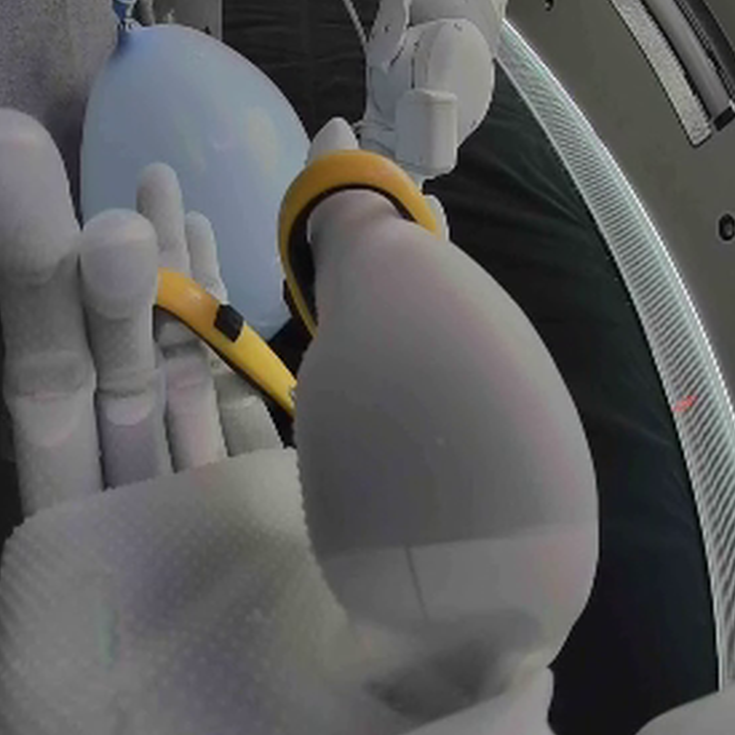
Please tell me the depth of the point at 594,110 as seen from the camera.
About 1.35m

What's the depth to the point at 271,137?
About 0.18m

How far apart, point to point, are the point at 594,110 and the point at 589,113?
About 0.03m

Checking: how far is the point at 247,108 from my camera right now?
About 0.17m

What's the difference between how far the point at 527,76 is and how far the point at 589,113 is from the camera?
About 0.27m

